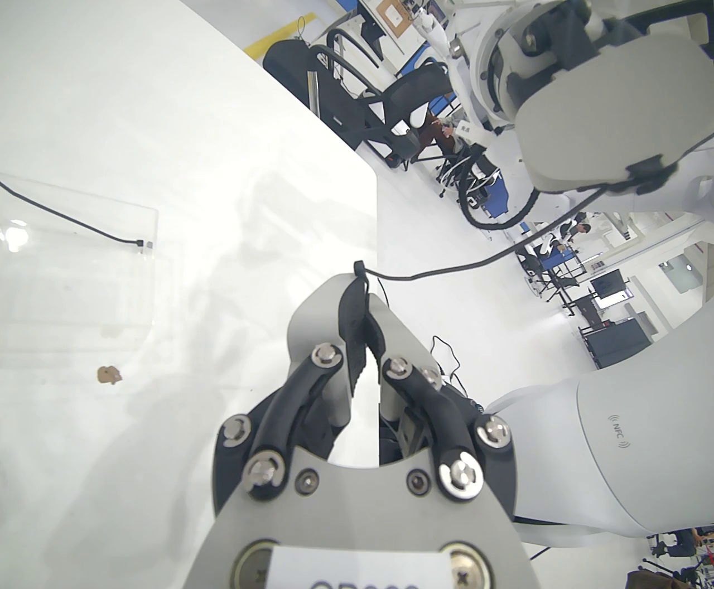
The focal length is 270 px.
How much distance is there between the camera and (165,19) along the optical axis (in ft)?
1.137

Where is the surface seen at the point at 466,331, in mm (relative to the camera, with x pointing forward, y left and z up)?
(2353, -919, -324)

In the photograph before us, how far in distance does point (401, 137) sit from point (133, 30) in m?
2.140

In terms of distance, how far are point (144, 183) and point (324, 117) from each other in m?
0.937

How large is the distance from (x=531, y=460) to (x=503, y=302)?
3308 millimetres

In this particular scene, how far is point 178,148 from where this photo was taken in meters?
0.278

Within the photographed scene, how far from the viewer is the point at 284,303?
280 mm

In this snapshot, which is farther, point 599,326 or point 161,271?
point 599,326

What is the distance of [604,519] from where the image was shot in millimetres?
287

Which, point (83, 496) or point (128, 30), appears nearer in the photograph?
point (83, 496)

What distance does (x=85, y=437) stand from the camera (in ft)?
0.463

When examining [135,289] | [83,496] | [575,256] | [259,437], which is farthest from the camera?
[575,256]

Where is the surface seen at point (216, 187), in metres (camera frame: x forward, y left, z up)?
(0.289, 0.162, 0.119)

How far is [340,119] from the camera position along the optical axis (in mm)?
1019

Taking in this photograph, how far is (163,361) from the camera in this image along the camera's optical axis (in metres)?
0.185

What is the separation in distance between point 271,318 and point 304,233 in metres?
0.142

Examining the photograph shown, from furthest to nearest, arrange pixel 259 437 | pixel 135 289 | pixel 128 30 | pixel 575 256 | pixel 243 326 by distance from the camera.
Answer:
pixel 575 256
pixel 128 30
pixel 243 326
pixel 135 289
pixel 259 437

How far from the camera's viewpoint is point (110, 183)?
213 millimetres

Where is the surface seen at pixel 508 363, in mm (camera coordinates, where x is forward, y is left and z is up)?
(2595, -1432, -686)

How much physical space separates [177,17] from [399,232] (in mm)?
2119

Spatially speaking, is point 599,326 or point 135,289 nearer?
point 135,289

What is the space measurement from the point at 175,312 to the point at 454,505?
0.227m

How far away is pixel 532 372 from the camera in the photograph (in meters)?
2.903
